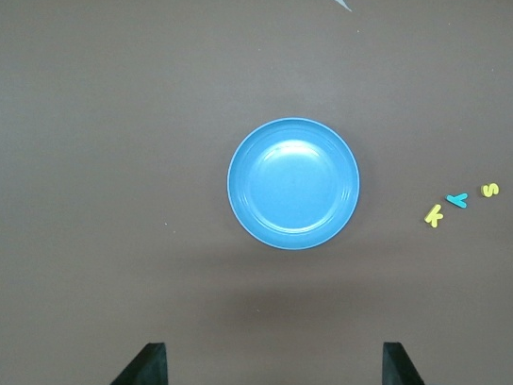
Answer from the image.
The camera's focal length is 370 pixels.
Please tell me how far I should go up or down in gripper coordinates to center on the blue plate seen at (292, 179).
up by 8 cm

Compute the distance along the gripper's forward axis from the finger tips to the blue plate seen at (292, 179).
41 cm

